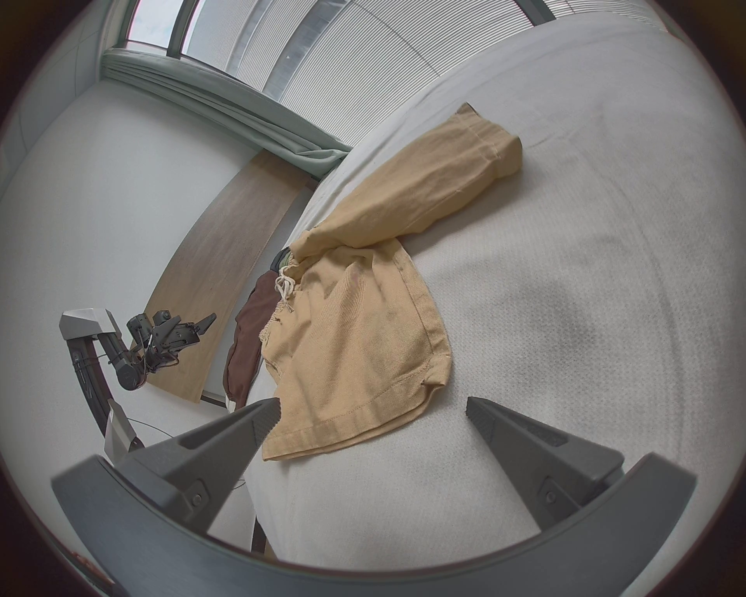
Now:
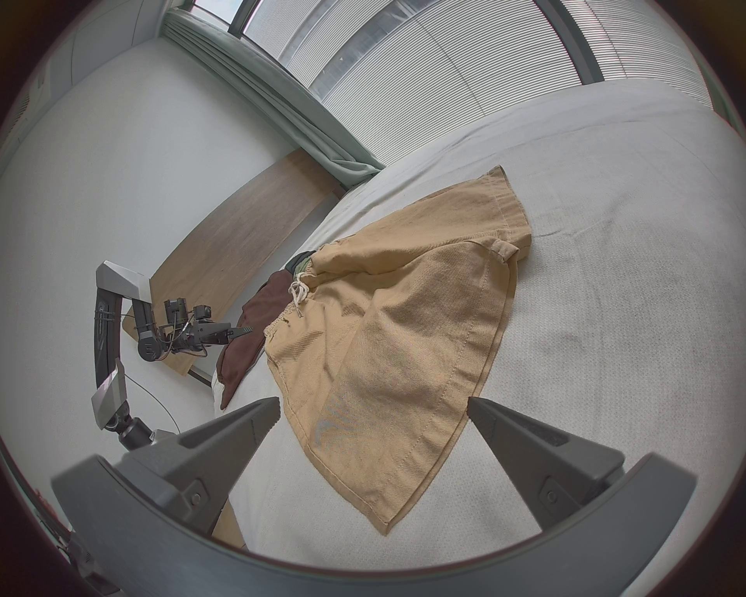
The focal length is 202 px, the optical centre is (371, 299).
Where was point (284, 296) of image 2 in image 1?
[273, 296]
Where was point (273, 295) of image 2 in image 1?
[262, 298]
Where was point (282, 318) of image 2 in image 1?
[274, 318]
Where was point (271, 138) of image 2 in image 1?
[232, 146]
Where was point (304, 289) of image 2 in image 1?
[289, 283]
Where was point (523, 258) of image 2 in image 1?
[516, 171]
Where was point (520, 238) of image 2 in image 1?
[506, 145]
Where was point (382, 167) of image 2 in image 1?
[350, 148]
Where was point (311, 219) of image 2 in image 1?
[289, 217]
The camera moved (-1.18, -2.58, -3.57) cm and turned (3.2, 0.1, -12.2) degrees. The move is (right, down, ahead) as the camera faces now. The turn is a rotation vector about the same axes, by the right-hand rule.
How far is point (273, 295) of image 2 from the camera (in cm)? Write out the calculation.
Same point in image 1: (262, 298)
Lens distortion: too large to triangulate
Depth by eye ≈ 55.5 cm
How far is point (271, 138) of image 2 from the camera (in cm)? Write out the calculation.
Same point in image 1: (232, 146)
Lens distortion: too large to triangulate
Depth by eye ≈ 102.5 cm
